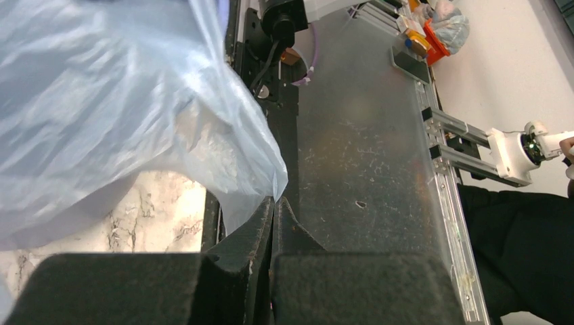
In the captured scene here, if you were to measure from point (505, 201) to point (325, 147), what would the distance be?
0.726 metres

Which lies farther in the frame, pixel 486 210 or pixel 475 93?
pixel 475 93

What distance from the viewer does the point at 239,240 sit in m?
0.089

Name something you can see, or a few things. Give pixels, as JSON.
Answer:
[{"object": "plastic bag", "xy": [135, 101]}]

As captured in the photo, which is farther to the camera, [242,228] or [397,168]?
[397,168]

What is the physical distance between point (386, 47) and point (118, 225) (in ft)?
2.493

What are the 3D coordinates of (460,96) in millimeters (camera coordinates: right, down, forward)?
(1336, -543, 2273)

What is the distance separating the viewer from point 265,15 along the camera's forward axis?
16.70 inches

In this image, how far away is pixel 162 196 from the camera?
36.8 cm

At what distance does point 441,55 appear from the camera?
220.7 centimetres

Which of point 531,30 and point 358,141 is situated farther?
point 531,30

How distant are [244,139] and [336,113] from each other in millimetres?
469

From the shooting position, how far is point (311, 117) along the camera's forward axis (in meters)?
0.551

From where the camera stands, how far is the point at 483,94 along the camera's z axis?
2.121 meters

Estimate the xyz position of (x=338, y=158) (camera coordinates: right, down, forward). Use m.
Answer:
(0.090, -0.013, 0.549)

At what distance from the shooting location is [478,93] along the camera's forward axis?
2154mm

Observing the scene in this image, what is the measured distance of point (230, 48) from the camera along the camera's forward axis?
51.4 centimetres

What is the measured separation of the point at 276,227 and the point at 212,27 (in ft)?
0.355
